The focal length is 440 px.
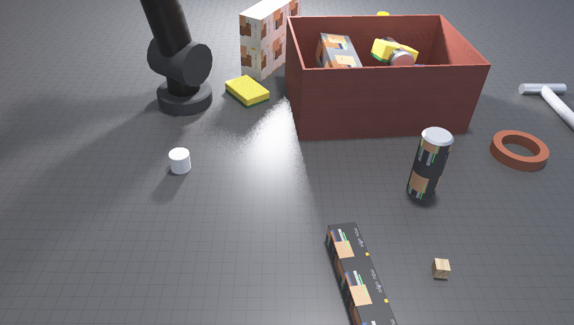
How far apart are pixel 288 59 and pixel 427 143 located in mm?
431

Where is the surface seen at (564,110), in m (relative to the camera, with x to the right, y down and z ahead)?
(0.654, -0.123, 1.029)

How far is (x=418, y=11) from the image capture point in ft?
5.060

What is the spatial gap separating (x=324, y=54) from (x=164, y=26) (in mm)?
350

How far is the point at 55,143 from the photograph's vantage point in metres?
0.903

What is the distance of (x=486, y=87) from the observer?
3.751ft

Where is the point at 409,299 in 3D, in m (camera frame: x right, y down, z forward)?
(0.182, 0.204, 0.650)

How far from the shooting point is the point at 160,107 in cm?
101.0

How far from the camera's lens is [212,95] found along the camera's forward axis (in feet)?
3.407

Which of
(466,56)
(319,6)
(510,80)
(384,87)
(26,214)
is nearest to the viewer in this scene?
(26,214)

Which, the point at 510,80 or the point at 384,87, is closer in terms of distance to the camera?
the point at 384,87

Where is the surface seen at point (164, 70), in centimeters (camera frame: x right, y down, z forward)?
(-26.7, -20.1, 95.0)

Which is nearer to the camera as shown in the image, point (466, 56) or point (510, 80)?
point (466, 56)

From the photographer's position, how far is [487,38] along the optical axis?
138.0 centimetres

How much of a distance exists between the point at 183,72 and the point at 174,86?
7.0 centimetres

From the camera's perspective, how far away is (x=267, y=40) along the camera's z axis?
108.3 centimetres

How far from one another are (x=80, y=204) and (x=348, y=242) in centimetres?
47.3

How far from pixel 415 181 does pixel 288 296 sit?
12.60 inches

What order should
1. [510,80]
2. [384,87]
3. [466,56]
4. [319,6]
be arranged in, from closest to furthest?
1. [384,87]
2. [466,56]
3. [510,80]
4. [319,6]

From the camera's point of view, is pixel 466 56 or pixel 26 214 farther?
pixel 466 56

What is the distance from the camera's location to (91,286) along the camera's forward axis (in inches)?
25.54

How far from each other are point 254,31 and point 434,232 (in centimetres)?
61.9

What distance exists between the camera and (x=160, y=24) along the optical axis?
862 mm
